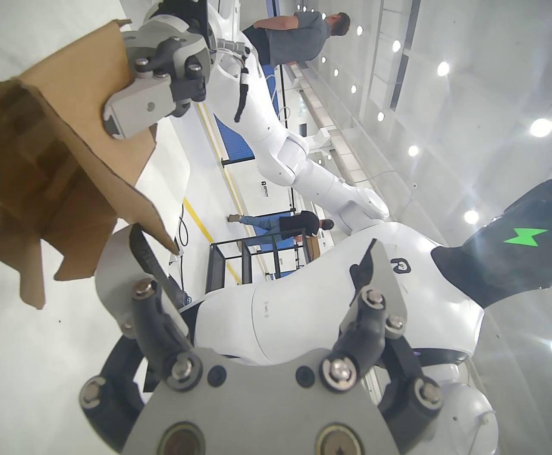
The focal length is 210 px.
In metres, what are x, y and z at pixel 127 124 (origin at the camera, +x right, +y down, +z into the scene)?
(-0.077, -0.060, 0.113)

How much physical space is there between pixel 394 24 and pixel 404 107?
133.5 centimetres

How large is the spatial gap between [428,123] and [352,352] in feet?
14.13

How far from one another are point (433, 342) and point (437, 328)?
0.03m

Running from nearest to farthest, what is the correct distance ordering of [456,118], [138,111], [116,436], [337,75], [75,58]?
[116,436], [75,58], [138,111], [456,118], [337,75]

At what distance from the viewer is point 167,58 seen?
0.414 ft

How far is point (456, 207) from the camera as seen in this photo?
116.78 inches

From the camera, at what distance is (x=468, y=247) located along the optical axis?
0.39 m

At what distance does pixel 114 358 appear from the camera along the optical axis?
0.235 ft

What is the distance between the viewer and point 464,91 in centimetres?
239.2

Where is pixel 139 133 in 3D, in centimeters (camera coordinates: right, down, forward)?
(-8.4, -6.6, 13.6)

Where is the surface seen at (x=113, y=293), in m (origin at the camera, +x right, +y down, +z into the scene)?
(-0.055, 0.023, 0.074)

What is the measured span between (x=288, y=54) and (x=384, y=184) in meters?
3.48

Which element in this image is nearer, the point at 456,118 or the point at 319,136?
the point at 456,118

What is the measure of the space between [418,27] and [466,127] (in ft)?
5.43

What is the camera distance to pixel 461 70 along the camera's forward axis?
2.33 m

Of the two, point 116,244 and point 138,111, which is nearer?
point 116,244

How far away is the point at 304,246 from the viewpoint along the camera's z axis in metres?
2.15

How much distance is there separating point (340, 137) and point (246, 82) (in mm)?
5845

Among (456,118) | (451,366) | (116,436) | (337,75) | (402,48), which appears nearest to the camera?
(116,436)

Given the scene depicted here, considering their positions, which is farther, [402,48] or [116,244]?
[402,48]

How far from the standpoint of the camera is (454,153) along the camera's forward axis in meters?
2.77

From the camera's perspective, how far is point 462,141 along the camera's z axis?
102.78 inches
